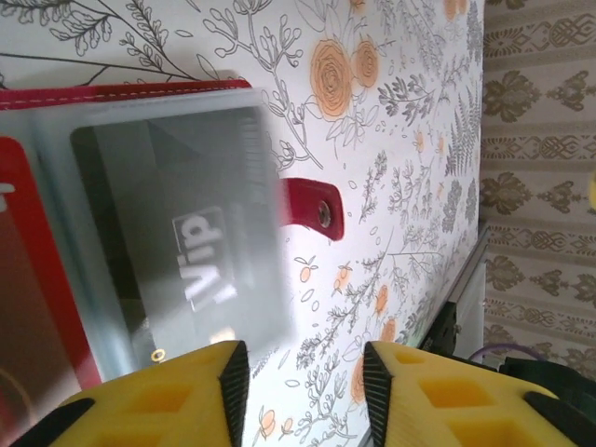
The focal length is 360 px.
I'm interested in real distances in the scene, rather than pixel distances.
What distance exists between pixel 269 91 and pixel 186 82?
0.136 feet

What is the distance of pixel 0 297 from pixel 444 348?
0.413 meters

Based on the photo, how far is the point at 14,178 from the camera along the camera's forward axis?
0.256 ft

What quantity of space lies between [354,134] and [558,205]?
1.468 feet

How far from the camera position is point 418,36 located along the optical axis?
274mm

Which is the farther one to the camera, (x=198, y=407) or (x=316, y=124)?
(x=316, y=124)

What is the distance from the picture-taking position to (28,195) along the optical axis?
80 mm

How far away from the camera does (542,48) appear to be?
1.494ft

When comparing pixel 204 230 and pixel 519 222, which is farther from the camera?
pixel 519 222

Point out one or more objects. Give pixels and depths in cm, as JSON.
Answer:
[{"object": "grey card", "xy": [186, 234], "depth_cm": 11.2}]

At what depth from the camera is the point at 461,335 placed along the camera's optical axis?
0.496m

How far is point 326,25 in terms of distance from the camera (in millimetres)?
181

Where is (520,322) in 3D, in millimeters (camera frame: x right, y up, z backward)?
(371, -167, -610)

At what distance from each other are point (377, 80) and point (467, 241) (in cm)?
32.2

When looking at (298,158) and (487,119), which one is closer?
(298,158)

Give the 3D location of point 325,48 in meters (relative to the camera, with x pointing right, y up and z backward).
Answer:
(0.012, 0.088, -0.182)

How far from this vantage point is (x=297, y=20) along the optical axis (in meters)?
0.163

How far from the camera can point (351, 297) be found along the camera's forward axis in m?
0.234
